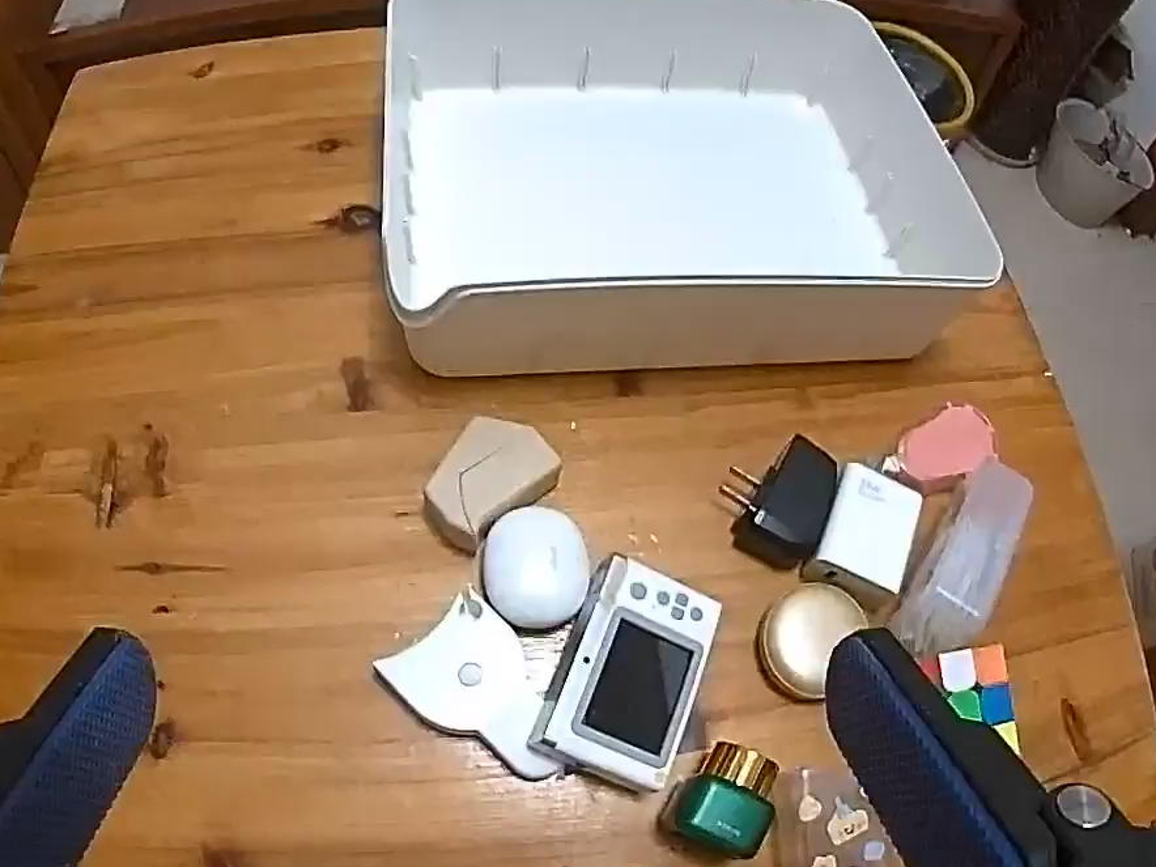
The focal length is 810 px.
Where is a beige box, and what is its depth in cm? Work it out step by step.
Pixel: (489, 477)
Edge pixels: (436, 529), (535, 431)
Size in pixels = √((535 - 436)² + (529 - 431)²) = 139 px
Physical size ≈ 6.2 cm
Depth = focal length · physical size / size in pixels = 810 · 6.2 / 139 = 36.1 cm
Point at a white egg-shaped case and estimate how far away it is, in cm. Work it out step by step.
Pixel: (538, 566)
Edge pixels: (530, 505), (541, 632)
Size in pixels = √((541 - 530)² + (632 - 505)²) = 127 px
Physical size ≈ 5.5 cm
Depth = focal length · physical size / size in pixels = 810 · 5.5 / 127 = 35.1 cm
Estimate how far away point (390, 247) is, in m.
0.341
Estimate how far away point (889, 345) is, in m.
0.382
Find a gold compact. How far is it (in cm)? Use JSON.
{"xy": [810, 645], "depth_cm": 32.0}
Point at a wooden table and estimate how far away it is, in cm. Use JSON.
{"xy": [221, 383], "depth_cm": 39.5}
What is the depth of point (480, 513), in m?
0.339
